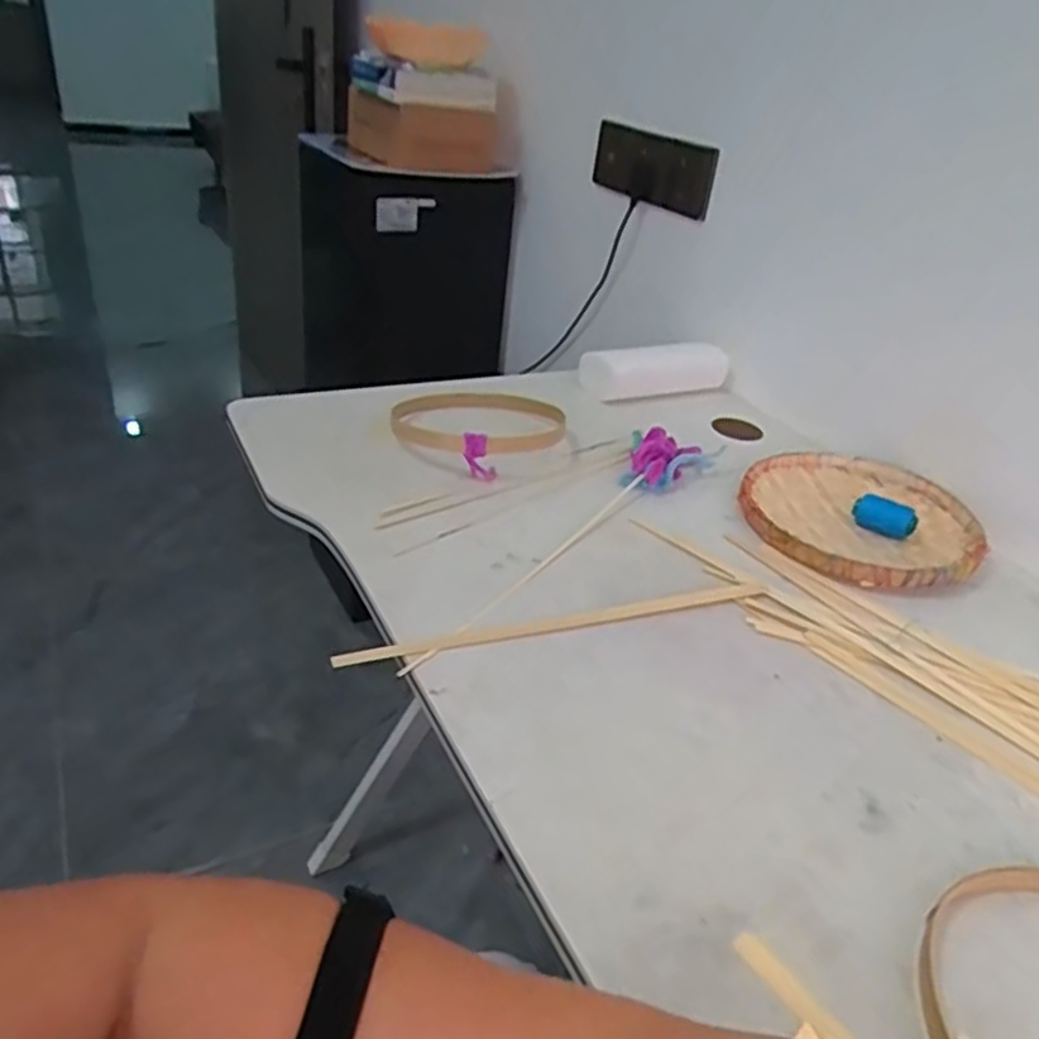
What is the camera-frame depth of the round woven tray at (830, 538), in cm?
74.7
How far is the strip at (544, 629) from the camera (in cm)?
57.9
